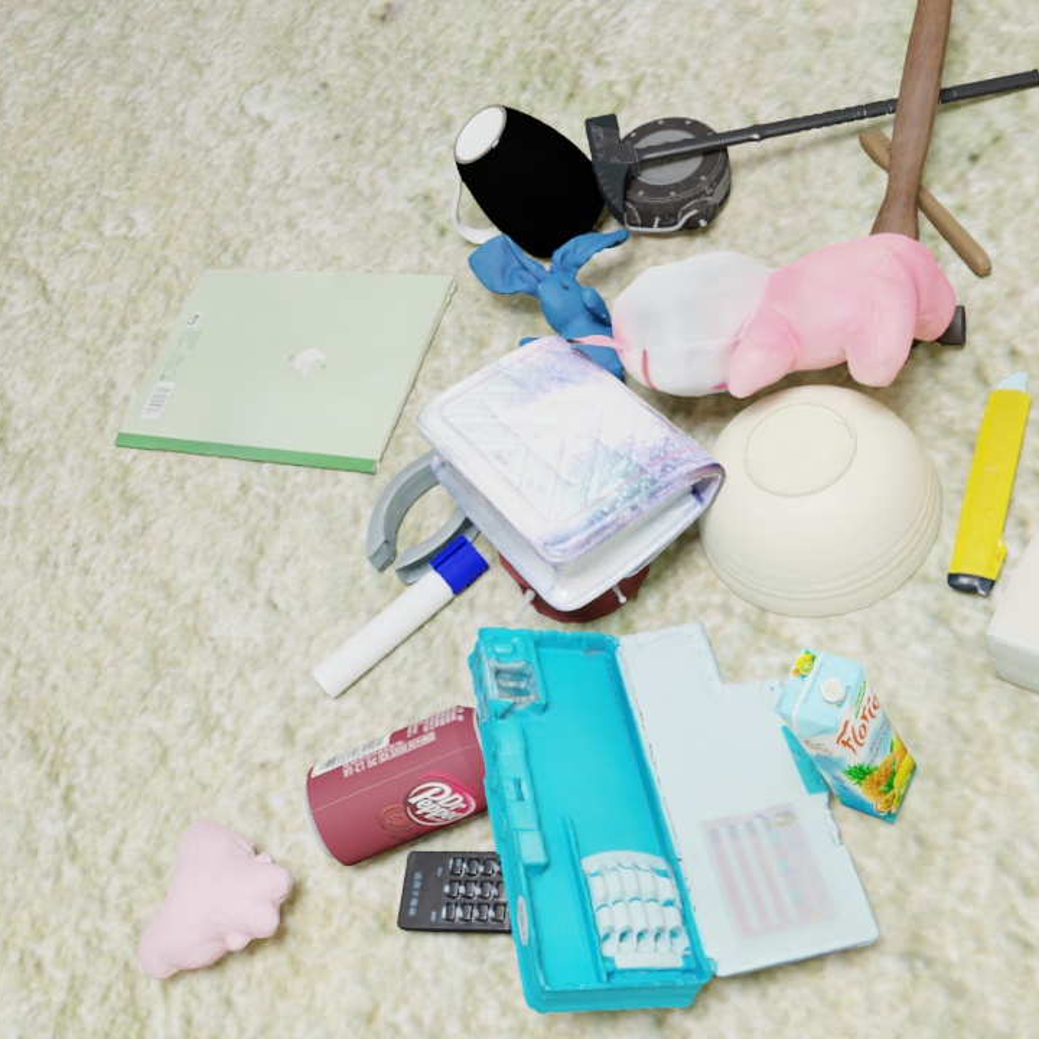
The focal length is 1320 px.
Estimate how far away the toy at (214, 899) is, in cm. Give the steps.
Opposite edges: (219, 824), (156, 979)
Actual span ≈ 9.9 cm
Apparent span = √((219 - 156)² + (979 - 824)²) = 167 px
Distance from the camera = focal length · actual span / apparent span = 1320 · 9.9 / 167 = 78.3 cm
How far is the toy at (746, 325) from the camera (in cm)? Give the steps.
Opposite edges: (582, 337), (954, 310)
Actual span ≈ 22.9 cm
Apparent span = √((954 - 582)² + (337 - 310)²) = 373 px
Distance from the camera = focal length · actual span / apparent span = 1320 · 22.9 / 373 = 81.0 cm
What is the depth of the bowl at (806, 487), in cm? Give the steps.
Opposite edges: (701, 519), (942, 519)
Actual span ≈ 14.5 cm
Apparent span = 942 - 701 = 241 px
Distance from the camera = focal length · actual span / apparent span = 1320 · 14.5 / 241 = 79.4 cm
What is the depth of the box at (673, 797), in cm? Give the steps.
Opposite edges: (488, 818), (835, 820)
Actual span ≈ 19.0 cm
Apparent span = √((835 - 488)² + (820 - 818)²) = 347 px
Distance from the camera = focal length · actual span / apparent span = 1320 · 19.0 / 347 = 72.3 cm
